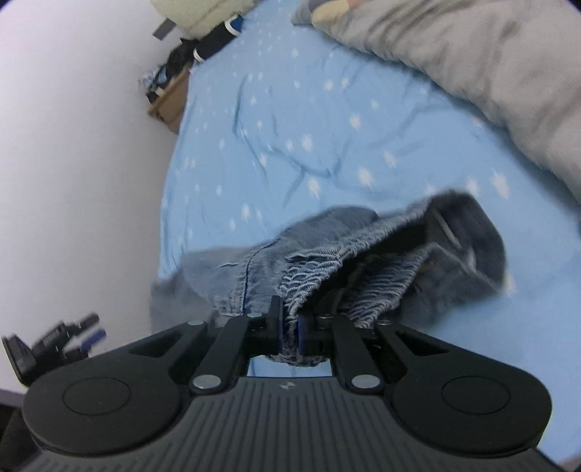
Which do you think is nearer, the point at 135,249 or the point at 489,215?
the point at 489,215

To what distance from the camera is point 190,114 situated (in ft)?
3.340

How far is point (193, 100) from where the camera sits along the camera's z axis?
3.496 feet

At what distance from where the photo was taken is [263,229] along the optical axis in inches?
22.73

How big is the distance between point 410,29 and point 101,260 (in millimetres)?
1356

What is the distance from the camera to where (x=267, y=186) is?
607 millimetres

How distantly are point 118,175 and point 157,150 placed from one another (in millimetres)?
341

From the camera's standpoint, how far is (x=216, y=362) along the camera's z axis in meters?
0.066

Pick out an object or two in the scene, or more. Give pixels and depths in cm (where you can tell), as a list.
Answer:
- sheet (291, 109): 63.8 cm
- jeans (327, 261)
- grey quilt (490, 61): 24.7 cm

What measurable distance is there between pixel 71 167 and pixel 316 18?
1198mm

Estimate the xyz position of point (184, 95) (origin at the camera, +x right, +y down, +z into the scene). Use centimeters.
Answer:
(-62.8, -84.3, 135.4)

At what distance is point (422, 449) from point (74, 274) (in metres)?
1.268

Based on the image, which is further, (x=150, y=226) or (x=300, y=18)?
(x=150, y=226)

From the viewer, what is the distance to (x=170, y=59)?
125.2cm

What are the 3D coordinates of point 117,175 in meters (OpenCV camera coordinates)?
(-0.896, -0.325, 1.167)

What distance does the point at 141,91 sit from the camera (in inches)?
53.94

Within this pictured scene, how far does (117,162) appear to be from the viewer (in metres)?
1.180
